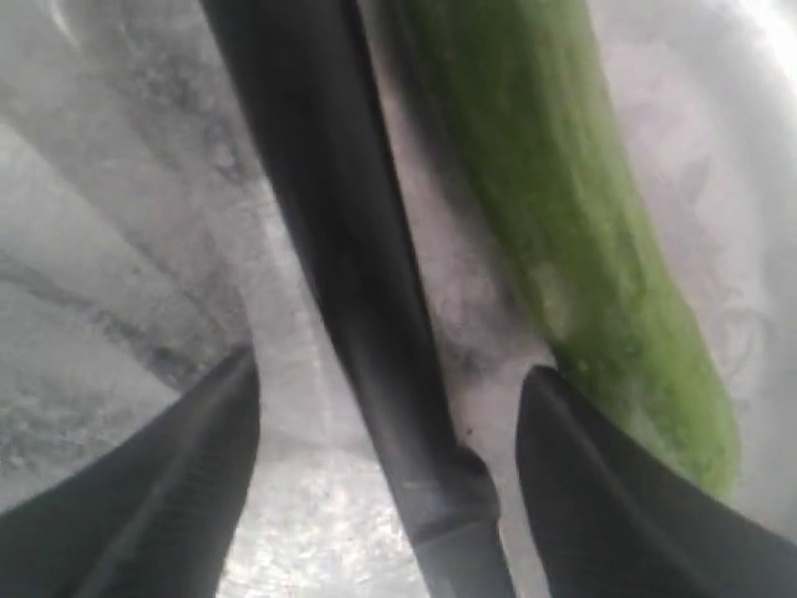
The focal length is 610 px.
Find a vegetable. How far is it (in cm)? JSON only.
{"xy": [511, 67], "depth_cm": 9.9}
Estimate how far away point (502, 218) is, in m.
0.112
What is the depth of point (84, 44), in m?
0.107
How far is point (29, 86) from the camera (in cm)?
10.8
